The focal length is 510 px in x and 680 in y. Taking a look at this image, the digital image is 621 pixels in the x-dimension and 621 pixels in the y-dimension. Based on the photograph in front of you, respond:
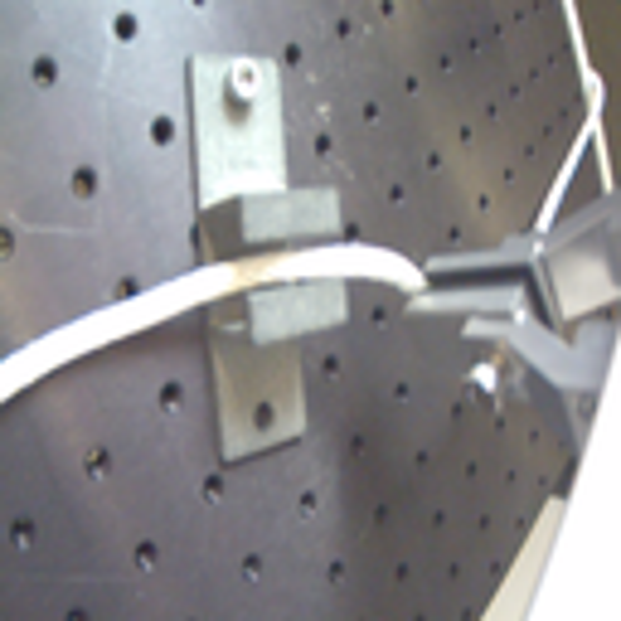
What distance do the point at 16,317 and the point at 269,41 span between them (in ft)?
0.315

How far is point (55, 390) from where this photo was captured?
0.380ft

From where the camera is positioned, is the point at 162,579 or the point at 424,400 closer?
the point at 162,579

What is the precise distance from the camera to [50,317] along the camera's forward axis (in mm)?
115

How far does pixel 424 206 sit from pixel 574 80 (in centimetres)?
16.7

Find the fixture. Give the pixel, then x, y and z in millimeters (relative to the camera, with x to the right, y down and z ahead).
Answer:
(264, 269), at (-13, -9, 129)

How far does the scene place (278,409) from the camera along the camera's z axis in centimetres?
15.1

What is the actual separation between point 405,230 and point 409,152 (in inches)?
0.90

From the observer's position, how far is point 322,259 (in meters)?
0.131

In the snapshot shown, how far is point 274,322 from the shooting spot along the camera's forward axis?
0.396ft

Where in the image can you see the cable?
[143,312]

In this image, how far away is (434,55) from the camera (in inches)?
7.74

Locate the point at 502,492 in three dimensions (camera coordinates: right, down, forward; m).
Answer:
(0.090, 0.065, 0.230)

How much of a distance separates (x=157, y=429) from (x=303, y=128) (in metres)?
0.083

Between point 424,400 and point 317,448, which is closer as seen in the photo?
point 317,448

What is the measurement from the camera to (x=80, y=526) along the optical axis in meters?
0.119

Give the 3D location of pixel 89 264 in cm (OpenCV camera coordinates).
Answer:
(-5.7, -1.0, 12.1)

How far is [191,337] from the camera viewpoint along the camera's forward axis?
0.138 m

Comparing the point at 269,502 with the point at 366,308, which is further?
the point at 366,308
